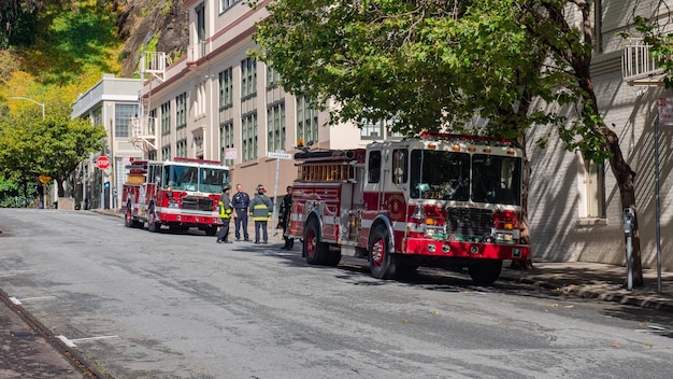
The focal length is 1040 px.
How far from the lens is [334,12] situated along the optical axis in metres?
19.8

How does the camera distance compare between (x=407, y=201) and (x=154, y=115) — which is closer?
(x=407, y=201)

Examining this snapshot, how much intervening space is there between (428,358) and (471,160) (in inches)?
365

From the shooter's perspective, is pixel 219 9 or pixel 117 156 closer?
pixel 219 9

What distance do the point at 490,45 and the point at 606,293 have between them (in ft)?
15.9

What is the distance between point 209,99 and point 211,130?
1771 millimetres

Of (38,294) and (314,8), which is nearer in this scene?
(38,294)

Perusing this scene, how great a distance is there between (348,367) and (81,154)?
71.4m

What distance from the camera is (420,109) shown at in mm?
20859

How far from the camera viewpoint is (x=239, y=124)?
51.1 meters

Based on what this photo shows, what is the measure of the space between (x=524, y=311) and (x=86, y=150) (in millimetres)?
66218

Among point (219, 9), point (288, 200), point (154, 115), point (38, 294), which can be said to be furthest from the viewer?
point (154, 115)

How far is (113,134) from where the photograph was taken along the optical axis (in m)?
78.5

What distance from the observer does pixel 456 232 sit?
1891 centimetres

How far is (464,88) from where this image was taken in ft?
59.3

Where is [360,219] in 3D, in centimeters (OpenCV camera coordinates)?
(49, 59, 2081)

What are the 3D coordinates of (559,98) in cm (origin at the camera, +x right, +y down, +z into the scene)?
(392, -159, 1817)

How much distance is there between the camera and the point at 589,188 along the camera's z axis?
2544cm

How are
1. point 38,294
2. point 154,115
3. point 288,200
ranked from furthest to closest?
1. point 154,115
2. point 288,200
3. point 38,294

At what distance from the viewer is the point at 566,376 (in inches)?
373

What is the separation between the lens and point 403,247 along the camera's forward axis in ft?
61.2

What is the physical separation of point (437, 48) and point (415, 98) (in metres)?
4.15

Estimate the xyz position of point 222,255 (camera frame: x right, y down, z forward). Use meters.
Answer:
(-2.74, 1.58, 24.77)
